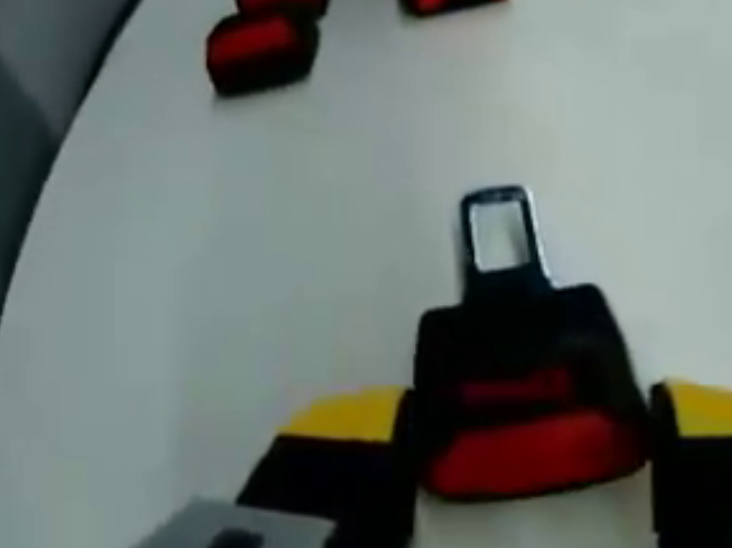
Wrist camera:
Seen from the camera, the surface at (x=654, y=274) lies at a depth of 13.9 centimetres.
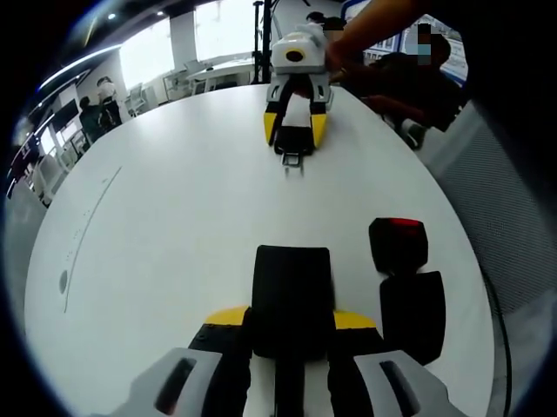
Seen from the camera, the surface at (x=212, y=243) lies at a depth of 16.2 centimetres.
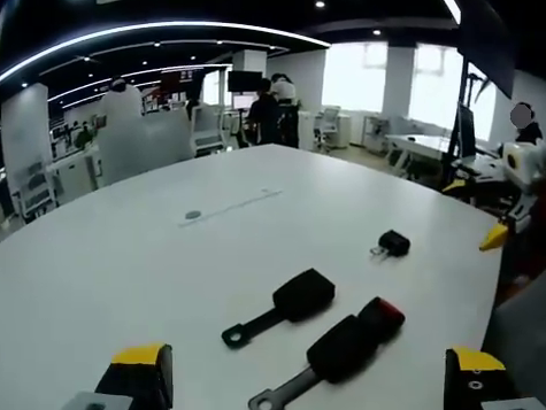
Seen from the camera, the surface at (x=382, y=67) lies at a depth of 387.9 centimetres.
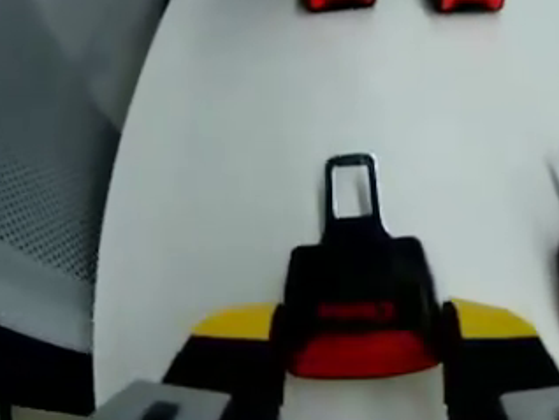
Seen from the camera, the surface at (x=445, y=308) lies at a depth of 10.9 centimetres.
